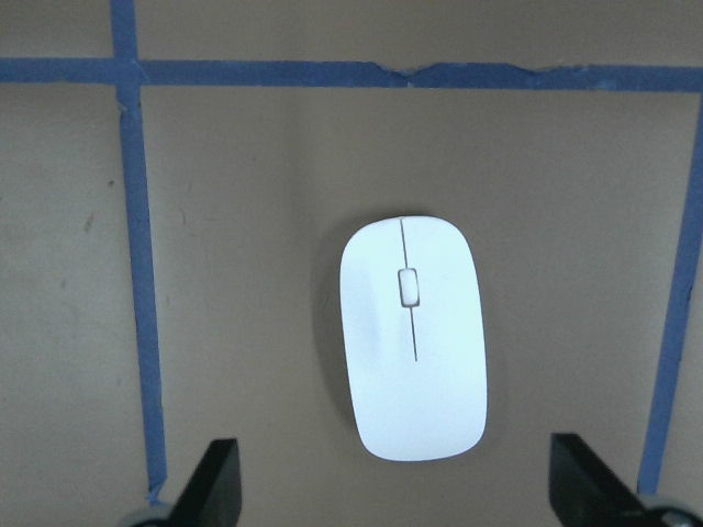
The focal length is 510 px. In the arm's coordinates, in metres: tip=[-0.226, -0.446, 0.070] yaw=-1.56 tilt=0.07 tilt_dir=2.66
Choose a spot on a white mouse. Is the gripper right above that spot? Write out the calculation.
White mouse: at (412, 351)
Where the gripper would land: (386, 378)
Gap right in the picture ≈ 0.011 m
Gap up in the picture ≈ 0.012 m
Picture right, in the arm's axes = (cos(yaw), sin(yaw)) = (cos(-1.56), sin(-1.56)) = (0.011, -1.000)
Picture up, in the arm's axes = (-sin(yaw), cos(yaw)) = (1.000, 0.011)
Move = gap right · picture right + gap up · picture up = 0.011 · (0.011, -1.000) + 0.012 · (1.000, 0.011) = (0.012, -0.011) m
New position = tip + move = (-0.226, -0.446) + (0.012, -0.011) = (-0.214, -0.457) m
Length of the move = √(0.012² + (-0.011)²) = 0.016 m
Lined up (within 0.02 m)? 0.016 < 0.02, so yes
